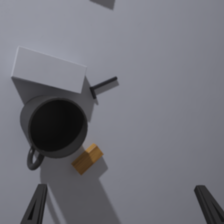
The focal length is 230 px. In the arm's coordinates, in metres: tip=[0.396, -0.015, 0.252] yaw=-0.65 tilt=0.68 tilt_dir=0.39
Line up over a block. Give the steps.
Block: at (87, 158)
Going straight down, the gripper lands at: (30, 115)
Error right in the image ≈ 0.108 m
Error up in the image ≈ -0.089 m
Image right, in the arm's axes = (cos(yaw), sin(yaw)) = (cos(-0.65), sin(-0.65)) = (0.796, -0.605)
Image up, in the arm's axes = (-sin(yaw), cos(yaw)) = (0.605, 0.796)
Move = error right × image right + error up × image up = 0.108 × (0.796, -0.605) + (-0.089) × (0.605, 0.796) = (0.032, -0.136) m
Goal = tip + move = (0.396, -0.015) + (0.032, -0.136) = (0.428, -0.151) m
Length of the move = √(0.032² + (-0.136)²) = 0.140 m
Already lined up (within 0.02 m)? 0.140 ≥ 0.02, so no
